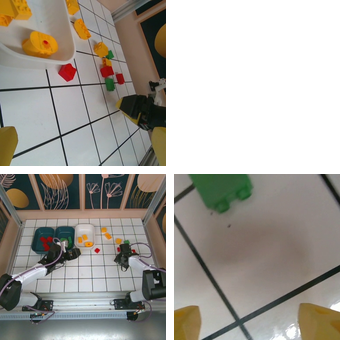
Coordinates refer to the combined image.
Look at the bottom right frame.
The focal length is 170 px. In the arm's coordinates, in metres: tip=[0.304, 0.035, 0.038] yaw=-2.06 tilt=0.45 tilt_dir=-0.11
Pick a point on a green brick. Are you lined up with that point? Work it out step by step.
Green brick: pixel (216, 181)
Going straight down, the gripper lands at: (255, 297)
Gap right in the picture ≈ -0.019 m
Gap up in the picture ≈ 0.077 m
Picture right, in the arm's axes = (cos(yaw), sin(yaw)) = (cos(-2.06), sin(-2.06)) = (-0.470, -0.883)
Picture up, in the arm's axes = (-sin(yaw), cos(yaw)) = (0.883, -0.470)
Move = gap right × picture right + gap up × picture up = -0.019 × (-0.470, -0.883) + 0.077 × (0.883, -0.470) = (0.077, -0.019) m
New position = tip + move = (0.304, 0.035) + (0.077, -0.019) = (0.381, 0.016) m
Distance to move = √(0.077² + (-0.019)²) = 0.079 m
Lined up (within 0.02 m)? 0.079 ≥ 0.02, so no
